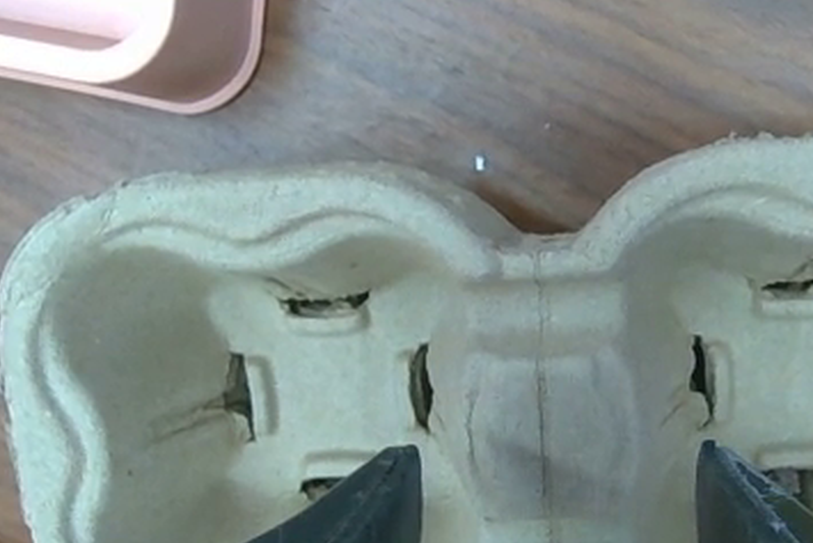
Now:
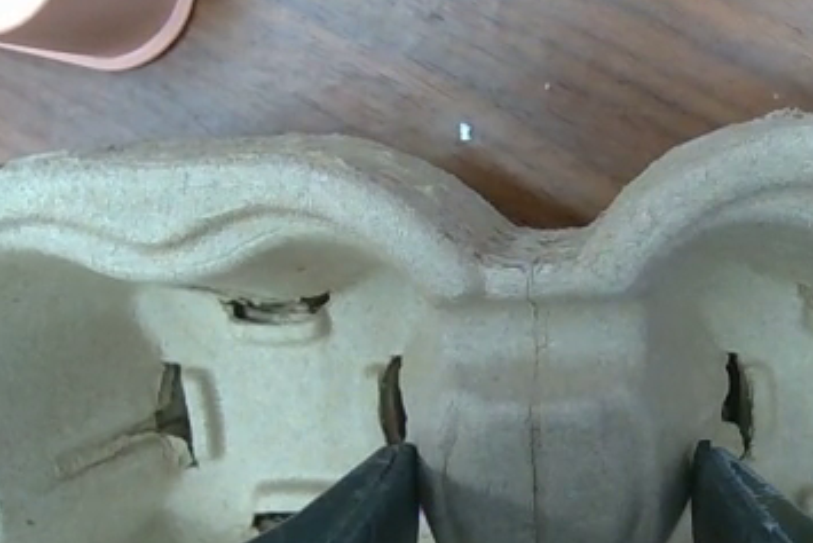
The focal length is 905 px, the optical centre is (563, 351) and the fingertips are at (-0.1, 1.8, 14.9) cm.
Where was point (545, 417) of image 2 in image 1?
[549, 369]
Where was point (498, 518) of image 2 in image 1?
[511, 453]
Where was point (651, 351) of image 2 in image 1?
[630, 322]
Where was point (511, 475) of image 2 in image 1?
[523, 416]
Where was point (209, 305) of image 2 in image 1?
[270, 304]
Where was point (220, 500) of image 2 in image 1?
[274, 469]
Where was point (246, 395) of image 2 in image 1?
[297, 379]
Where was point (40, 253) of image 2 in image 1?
[155, 249]
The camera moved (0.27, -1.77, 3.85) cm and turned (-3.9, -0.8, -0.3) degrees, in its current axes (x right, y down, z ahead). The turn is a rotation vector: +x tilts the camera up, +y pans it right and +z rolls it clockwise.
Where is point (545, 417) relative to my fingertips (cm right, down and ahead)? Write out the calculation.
Same point in image 1: (549, 369)
Lens distortion: small
Without the rotation = (549, 369) rotated by (3.9, 0.8, 0.3) degrees = (562, 307)
Parallax in y = 307 − 417 = -110 px
Pixels from centre = 307 − 351 = -44 px
Depth = (focal length × move down − pixels from centre × move ahead) ÷ parallax = (905 × (-1.77) − (-44) × 3.85) ÷ (-110) = (-1601.85 − (-169.4)) ÷ (-110) = -1432.45 ÷ (-110) = 13.0 cm
Right of the camera = (x − centre x) × depth ÷ focal length = (545 − 563) × 13.0 ÷ 905 = -0.3 cm
Down from the camera = (y − centre y) × depth ÷ focal length = (417 − 351) × 13.0 ÷ 905 = 0.9 cm
From the fingertips = (right, down, depth) − fingertips = (-0.3, 0.9, 13.0) − (-0.1, 1.8, 14.9) = (-0.2, -0.9, -1.9) cm
Would the fingertips close on that exact spot? no
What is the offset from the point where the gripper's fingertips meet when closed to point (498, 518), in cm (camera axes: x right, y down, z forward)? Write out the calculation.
Same point in image 1: (511, 453)
Lens distortion: small
Without the rotation = (511, 453) rotated by (3.9, 0.8, 0.3) degrees = (524, 391)
Parallax in y = 391 − 518 = -127 px
Pixels from centre = 391 − 351 = 40 px
Depth = (focal length × move down − pixels from centre × move ahead) ÷ parallax = (905 × (-1.77) − 40 × 3.85) ÷ (-127) = (-1601.85 − 154) ÷ (-127) = -1755.85 ÷ (-127) = 13.8 cm
Right of the camera = (x − centre x) × depth ÷ focal length = (498 − 563) × 13.8 ÷ 905 = -1.0 cm
Down from the camera = (y − centre y) × depth ÷ focal length = (518 − 351) × 13.8 ÷ 905 = 2.5 cm
From the fingertips = (right, down, depth) − fingertips = (-1.0, 2.5, 13.8) − (-0.1, 1.8, 14.9) = (-0.9, 0.7, -1.1) cm
Would the fingertips close on that exact spot? yes
